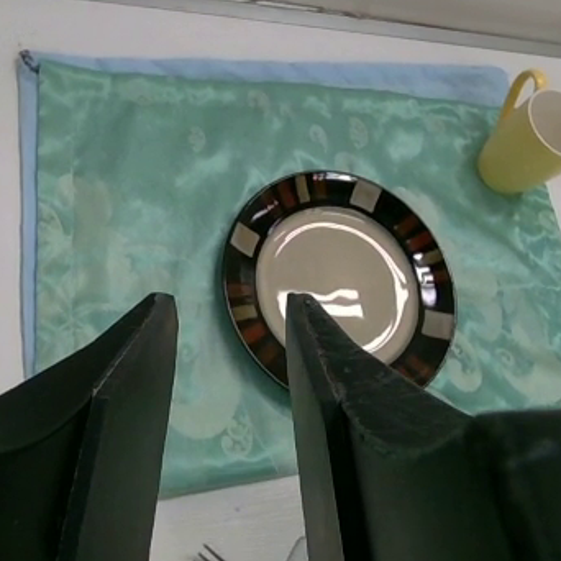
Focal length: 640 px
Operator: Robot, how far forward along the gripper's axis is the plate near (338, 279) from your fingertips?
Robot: 254 mm
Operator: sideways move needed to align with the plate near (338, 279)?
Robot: 85 mm right
